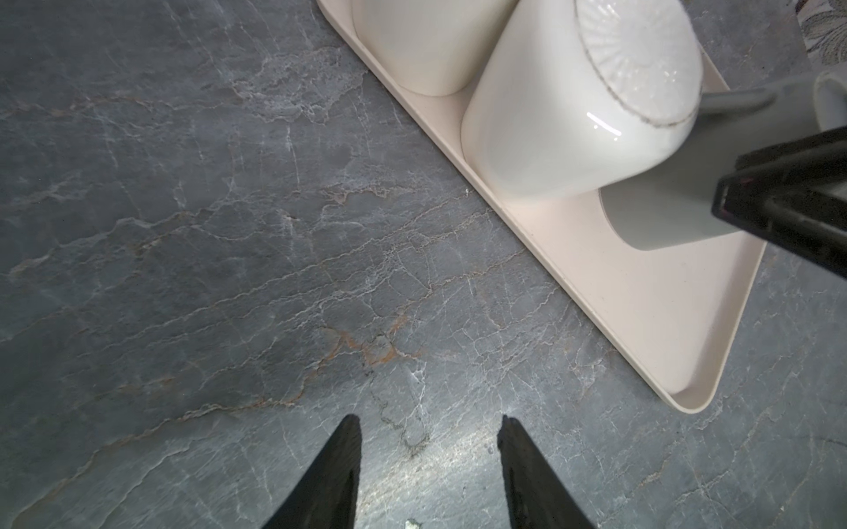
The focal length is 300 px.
Determine whether the cream mug at (580,113) must move left or right to become horizontally centred in the image.
left
Would the fingertips undershoot the level of the tray at (663,300) were the gripper moved 20 centimetres forward along its axis? True or false?
false
left or right: which way must the tray at (663,300) shift to be centred horizontally in the frame?
left
